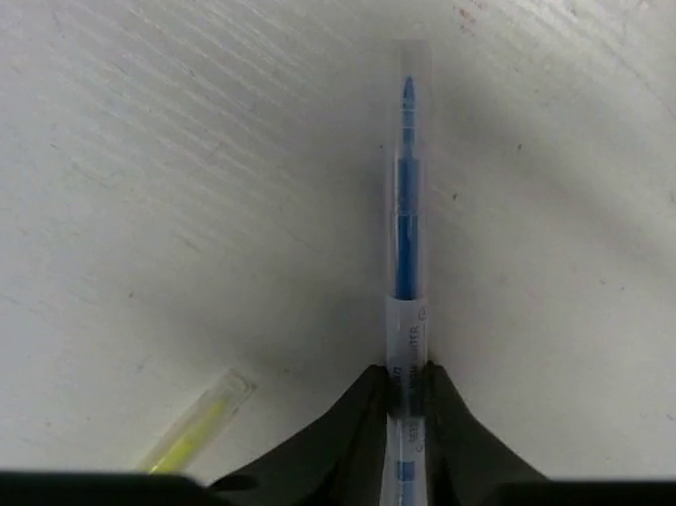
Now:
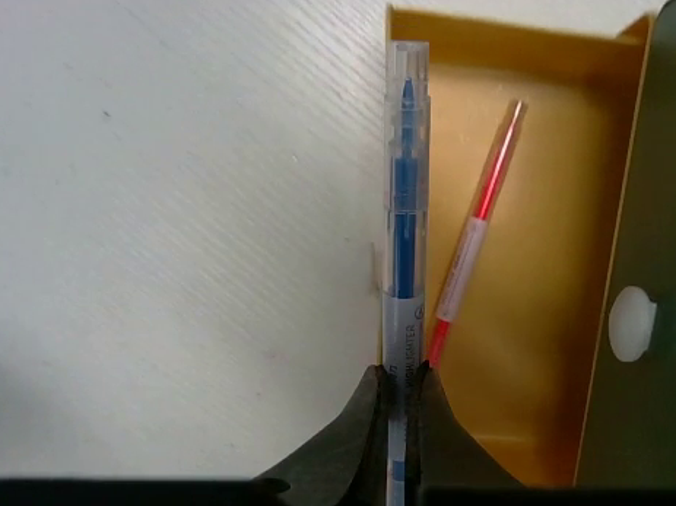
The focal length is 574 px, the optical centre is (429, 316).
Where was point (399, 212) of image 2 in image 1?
moved
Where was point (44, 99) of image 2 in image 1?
out of view
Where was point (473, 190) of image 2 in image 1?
out of view
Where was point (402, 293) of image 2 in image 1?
moved
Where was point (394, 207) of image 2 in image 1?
moved
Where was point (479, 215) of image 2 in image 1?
out of view
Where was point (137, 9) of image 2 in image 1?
out of view
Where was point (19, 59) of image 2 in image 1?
out of view
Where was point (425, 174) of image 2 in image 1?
moved
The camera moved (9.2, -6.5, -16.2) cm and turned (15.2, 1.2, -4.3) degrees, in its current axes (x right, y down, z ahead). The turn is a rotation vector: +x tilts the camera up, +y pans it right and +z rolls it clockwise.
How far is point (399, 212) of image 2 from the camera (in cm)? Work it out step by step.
Same point in image 1: it moved, so can't triangulate
Depth ≈ 12.4 cm
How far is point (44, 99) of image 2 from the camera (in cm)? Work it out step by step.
Same point in image 1: out of view, so can't triangulate
Depth ≈ 24.8 cm
